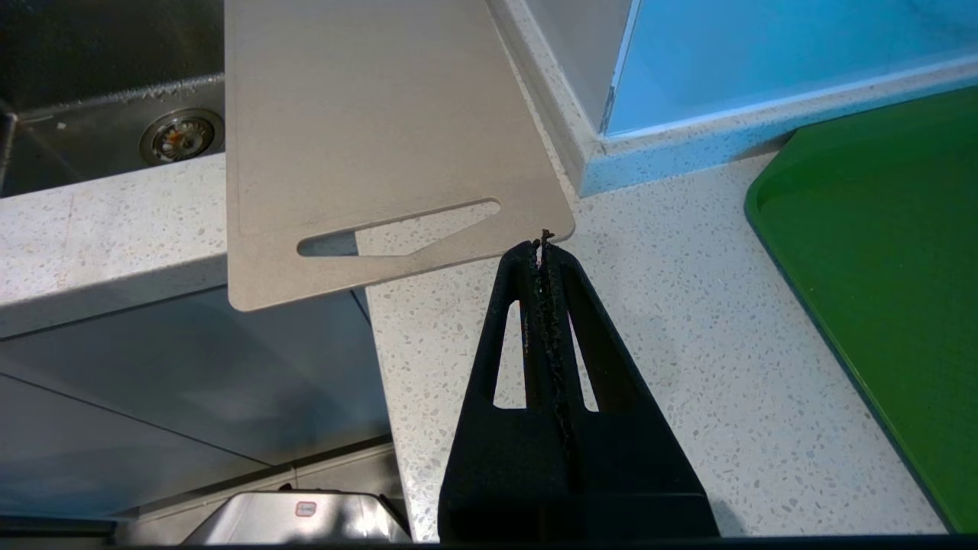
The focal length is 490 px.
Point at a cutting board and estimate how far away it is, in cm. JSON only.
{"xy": [382, 128], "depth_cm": 40.4}
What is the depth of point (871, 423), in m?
0.304
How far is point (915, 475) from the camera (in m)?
0.291
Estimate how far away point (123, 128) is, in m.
0.696
